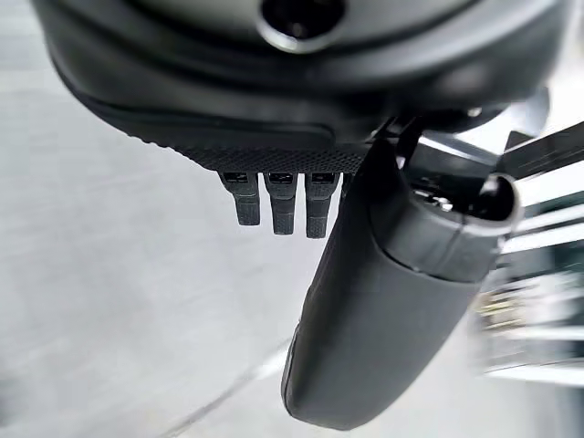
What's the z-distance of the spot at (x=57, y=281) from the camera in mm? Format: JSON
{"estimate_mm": 496}
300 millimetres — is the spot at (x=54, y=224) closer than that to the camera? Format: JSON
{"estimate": false}
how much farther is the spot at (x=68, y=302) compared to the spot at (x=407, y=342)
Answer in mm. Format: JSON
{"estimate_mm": 433}
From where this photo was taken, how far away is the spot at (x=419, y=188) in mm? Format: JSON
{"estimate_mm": 60}
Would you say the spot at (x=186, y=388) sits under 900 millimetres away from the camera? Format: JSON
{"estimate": true}
